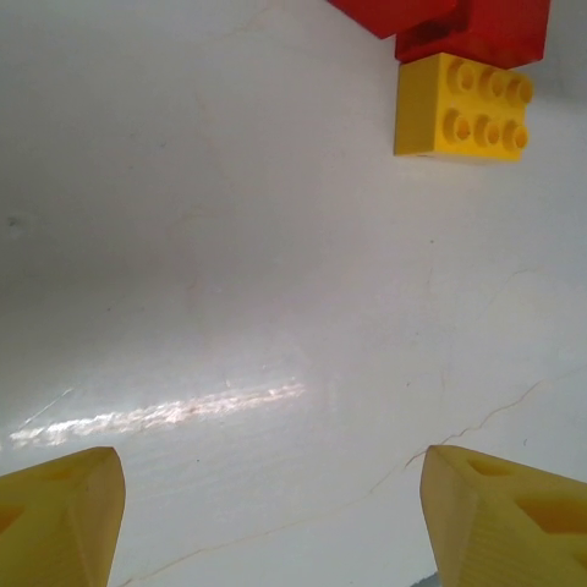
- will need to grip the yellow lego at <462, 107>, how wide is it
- approx. 3.1 cm
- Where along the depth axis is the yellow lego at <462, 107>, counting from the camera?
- approx. 16.1 cm
